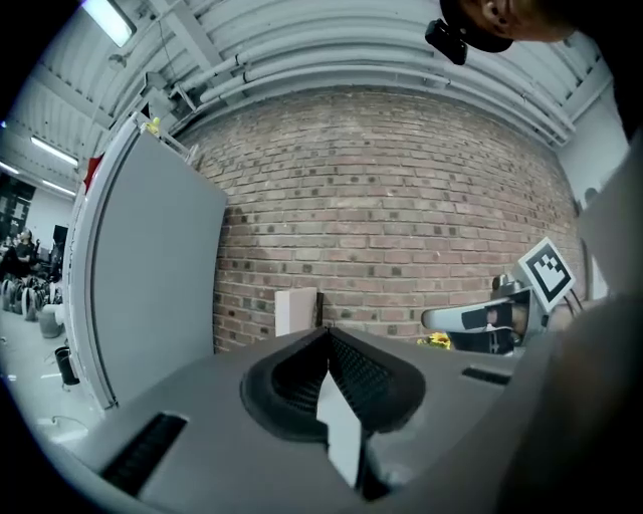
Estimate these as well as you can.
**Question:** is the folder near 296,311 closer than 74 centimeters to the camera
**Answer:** yep

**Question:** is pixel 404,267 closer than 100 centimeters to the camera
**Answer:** yep

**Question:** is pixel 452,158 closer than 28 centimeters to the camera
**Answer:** nope

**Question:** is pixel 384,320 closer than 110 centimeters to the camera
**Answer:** yep

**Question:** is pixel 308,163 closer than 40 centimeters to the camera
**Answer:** nope

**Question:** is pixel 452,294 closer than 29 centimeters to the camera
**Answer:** nope

